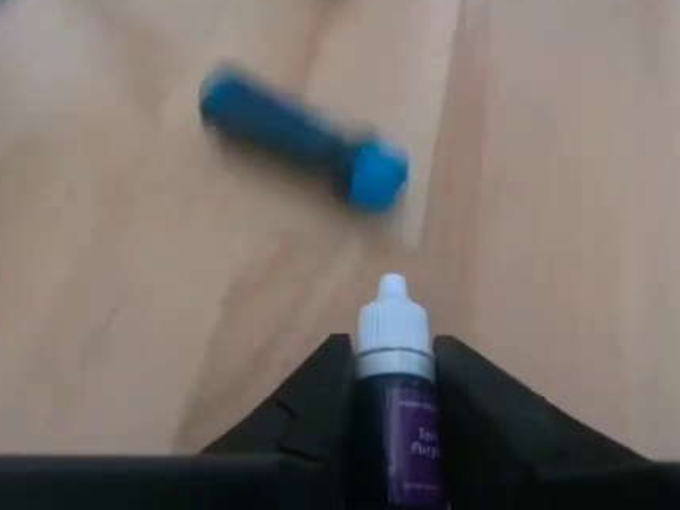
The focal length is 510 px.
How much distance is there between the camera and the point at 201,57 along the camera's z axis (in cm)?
18.9

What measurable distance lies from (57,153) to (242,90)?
0.067m

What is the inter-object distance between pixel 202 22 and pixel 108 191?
87 millimetres

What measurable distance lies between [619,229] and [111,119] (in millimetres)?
161

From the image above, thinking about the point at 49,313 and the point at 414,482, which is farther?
the point at 49,313

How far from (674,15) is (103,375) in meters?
0.220

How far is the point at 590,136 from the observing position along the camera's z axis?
15.2 centimetres

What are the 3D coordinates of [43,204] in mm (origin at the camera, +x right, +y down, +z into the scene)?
(-89, -15, 155)

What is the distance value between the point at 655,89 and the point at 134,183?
167 millimetres

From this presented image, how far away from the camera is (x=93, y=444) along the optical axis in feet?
0.372

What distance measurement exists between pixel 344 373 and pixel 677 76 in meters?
0.156

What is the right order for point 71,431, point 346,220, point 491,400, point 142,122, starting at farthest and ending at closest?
point 142,122 > point 346,220 > point 71,431 > point 491,400

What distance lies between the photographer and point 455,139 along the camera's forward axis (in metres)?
0.156

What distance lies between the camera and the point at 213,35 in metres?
0.196

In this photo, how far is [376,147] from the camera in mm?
136

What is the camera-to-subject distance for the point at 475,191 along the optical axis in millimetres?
144

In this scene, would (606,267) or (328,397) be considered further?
(606,267)

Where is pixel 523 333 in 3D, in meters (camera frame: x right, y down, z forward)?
(0.043, 0.019, 0.119)

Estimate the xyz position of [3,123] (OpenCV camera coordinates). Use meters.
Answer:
(-0.115, -0.045, 0.177)

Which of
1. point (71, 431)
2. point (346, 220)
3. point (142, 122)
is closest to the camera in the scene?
point (71, 431)

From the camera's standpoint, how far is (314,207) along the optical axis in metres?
0.146

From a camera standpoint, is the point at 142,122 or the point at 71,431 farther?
the point at 142,122

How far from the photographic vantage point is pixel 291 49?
0.615 feet
